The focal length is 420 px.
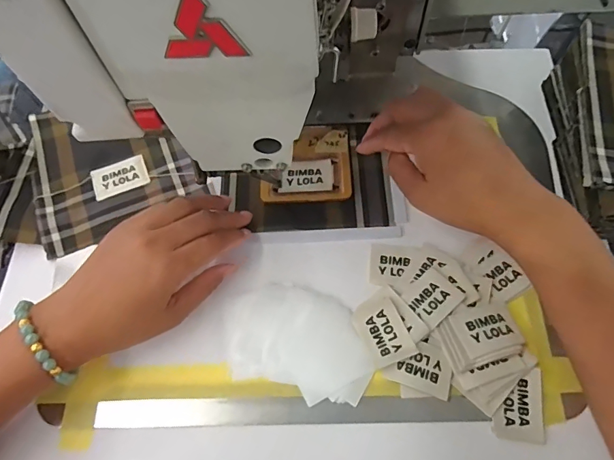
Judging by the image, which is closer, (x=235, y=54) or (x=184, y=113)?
(x=235, y=54)

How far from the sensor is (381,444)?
0.31 m

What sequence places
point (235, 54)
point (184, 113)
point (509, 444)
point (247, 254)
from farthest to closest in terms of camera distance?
1. point (247, 254)
2. point (509, 444)
3. point (184, 113)
4. point (235, 54)

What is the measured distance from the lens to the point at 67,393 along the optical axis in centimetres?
31.3

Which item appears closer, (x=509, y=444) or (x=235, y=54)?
(x=235, y=54)

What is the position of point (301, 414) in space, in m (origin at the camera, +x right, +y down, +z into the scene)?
(-0.004, 0.133, 0.304)

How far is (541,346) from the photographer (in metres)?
0.31

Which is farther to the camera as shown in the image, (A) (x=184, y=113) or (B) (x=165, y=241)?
(B) (x=165, y=241)

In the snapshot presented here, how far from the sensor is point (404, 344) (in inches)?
12.27

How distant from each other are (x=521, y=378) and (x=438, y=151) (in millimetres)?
173

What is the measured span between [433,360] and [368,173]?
6.63 inches

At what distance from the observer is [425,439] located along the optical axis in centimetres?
30.3

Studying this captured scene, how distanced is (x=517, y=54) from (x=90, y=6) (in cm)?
41.2

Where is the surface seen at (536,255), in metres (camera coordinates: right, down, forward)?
(0.151, 0.017, 0.276)

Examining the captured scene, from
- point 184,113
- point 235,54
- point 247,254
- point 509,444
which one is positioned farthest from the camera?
point 247,254

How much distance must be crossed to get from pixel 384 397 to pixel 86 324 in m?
0.21

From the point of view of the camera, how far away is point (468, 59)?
43.2 cm

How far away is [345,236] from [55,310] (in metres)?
0.22

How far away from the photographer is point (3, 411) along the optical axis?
271 millimetres

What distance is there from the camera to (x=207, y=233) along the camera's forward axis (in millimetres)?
311

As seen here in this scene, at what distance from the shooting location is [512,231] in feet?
0.93

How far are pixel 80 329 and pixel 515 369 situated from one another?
0.30m

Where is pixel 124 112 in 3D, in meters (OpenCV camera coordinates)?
(-0.106, -0.068, 0.244)
